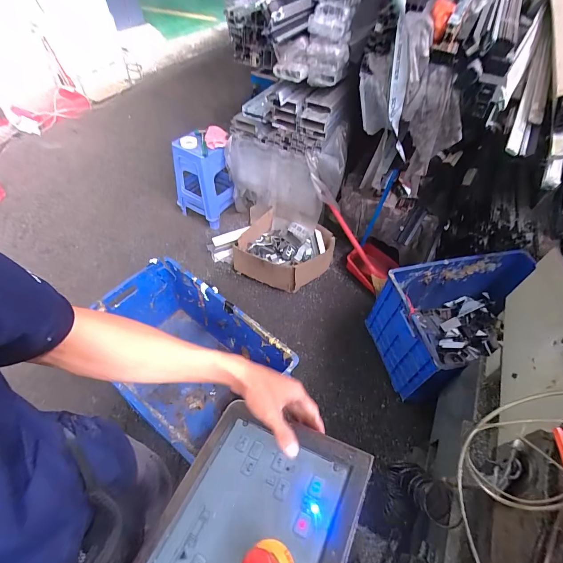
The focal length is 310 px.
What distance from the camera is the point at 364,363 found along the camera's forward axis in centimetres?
164.3

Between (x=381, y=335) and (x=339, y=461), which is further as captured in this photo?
(x=381, y=335)

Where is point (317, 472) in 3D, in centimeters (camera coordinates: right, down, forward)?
(5.0, 26.5, 42.9)

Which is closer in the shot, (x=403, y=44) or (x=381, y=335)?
(x=403, y=44)

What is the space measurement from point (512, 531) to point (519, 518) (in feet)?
0.09

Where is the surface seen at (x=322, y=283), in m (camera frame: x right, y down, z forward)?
(0.281, 0.017, 2.135)

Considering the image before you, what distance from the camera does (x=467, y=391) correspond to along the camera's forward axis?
1108mm

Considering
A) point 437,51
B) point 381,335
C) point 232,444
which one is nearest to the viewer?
point 232,444

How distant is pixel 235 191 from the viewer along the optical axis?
2.23m

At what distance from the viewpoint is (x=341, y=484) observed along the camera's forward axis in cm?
41.0

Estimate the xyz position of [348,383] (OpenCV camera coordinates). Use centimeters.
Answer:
(33.9, 51.7, 156.7)

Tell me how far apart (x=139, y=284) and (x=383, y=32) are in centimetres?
150.4

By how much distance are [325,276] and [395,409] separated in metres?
0.96

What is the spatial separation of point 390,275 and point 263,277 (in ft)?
2.57

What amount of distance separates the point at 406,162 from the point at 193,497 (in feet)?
5.90

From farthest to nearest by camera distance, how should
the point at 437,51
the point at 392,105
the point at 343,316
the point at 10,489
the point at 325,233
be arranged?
the point at 325,233
the point at 343,316
the point at 392,105
the point at 437,51
the point at 10,489

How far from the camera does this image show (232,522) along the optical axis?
0.41 metres

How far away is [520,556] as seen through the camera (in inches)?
21.44

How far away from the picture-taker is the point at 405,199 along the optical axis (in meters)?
1.80

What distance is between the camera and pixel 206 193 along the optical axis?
209.0 centimetres

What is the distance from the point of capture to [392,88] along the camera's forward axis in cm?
133.4

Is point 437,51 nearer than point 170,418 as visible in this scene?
Yes

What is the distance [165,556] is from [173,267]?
45.73 inches
